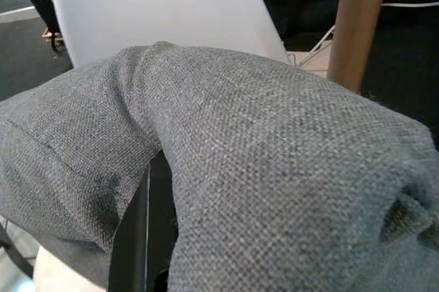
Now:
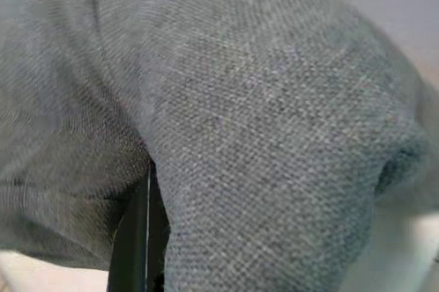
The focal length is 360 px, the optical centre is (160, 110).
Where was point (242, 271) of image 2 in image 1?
moved
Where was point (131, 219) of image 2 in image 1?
on the gripper
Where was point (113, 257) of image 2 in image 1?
on the gripper
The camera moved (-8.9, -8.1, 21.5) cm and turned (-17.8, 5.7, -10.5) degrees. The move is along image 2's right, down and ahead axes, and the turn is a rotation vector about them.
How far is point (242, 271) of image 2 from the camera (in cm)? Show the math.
Same point in image 1: it moved, so can't triangulate
Depth ≈ 5.5 cm
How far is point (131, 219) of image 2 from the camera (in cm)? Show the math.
Same point in image 1: it moves with the camera, so can't triangulate
Depth ≈ 7.8 cm
